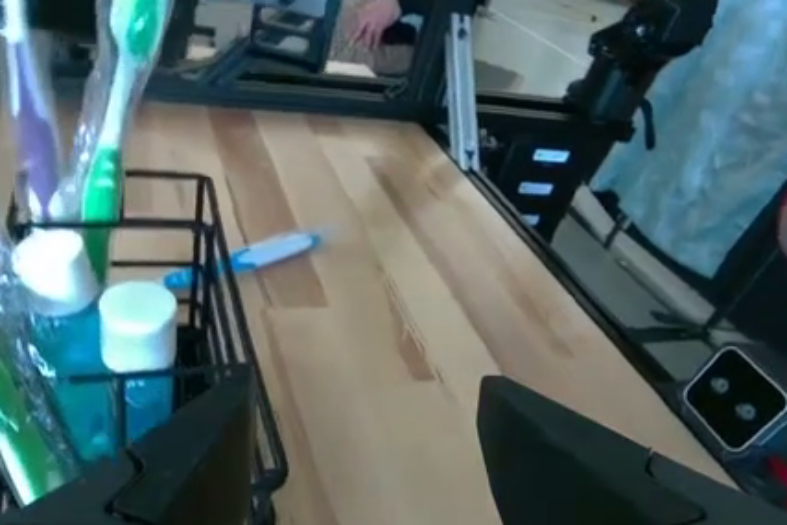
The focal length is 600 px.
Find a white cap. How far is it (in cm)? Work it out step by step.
Position in the image: (139, 304)
Edges: (138, 282), (138, 369)
Size in pixels = 369 - 282 = 87 px
Actual size: about 2.6 cm
Distance from the camera = focal length * actual size / size in pixels = 600 * 2.6 / 87 = 17.9 cm
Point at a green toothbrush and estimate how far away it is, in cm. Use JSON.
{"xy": [139, 0], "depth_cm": 15.7}
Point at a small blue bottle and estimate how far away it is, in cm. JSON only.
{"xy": [54, 271], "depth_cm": 18.9}
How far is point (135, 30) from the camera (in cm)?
16.0
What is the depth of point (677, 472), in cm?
6.8
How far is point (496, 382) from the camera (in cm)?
9.9
